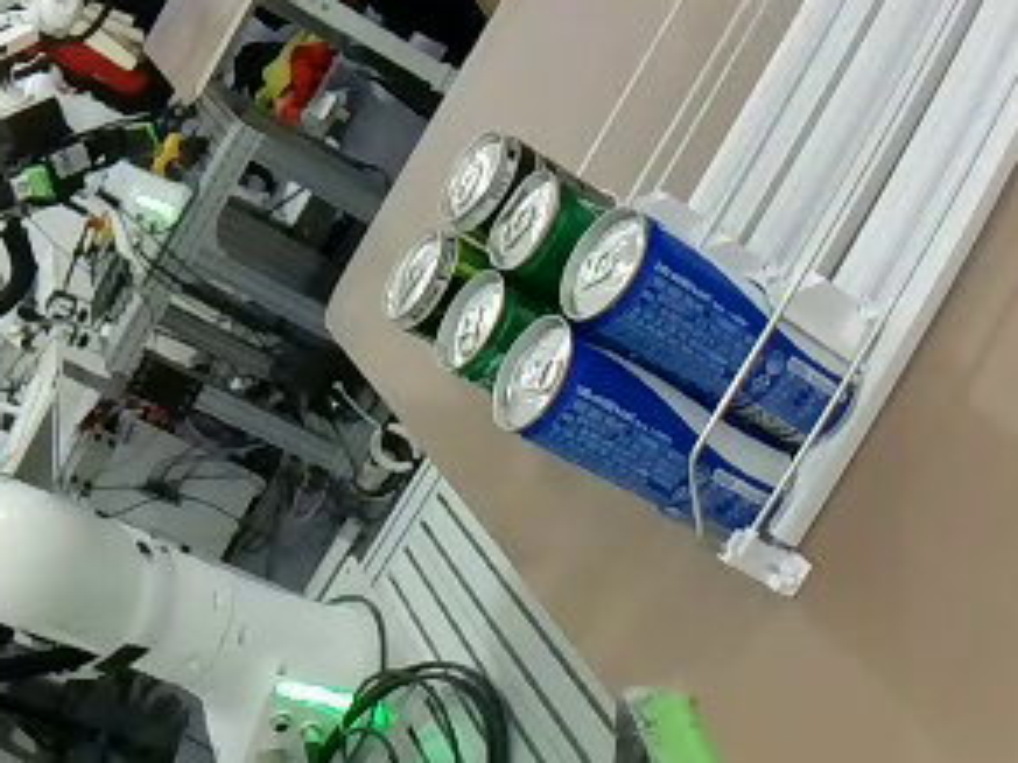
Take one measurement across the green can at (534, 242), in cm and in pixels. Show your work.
Real span ~ 5.3 cm
Edges: (512, 279), (572, 180)
Span in the image = sqrt((572 - 512)**2 + (279 - 180)**2) = 116 px
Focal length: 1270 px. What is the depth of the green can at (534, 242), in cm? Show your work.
Depth = focal length * real span / span in the image = 1270 * 5.3 / 116 = 58.0 cm
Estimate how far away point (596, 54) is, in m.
0.917
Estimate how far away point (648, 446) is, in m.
0.511
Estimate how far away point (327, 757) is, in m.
1.053
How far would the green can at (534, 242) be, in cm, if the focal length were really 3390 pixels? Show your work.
Depth = focal length * real span / span in the image = 3390 * 5.3 / 116 = 154.9 cm
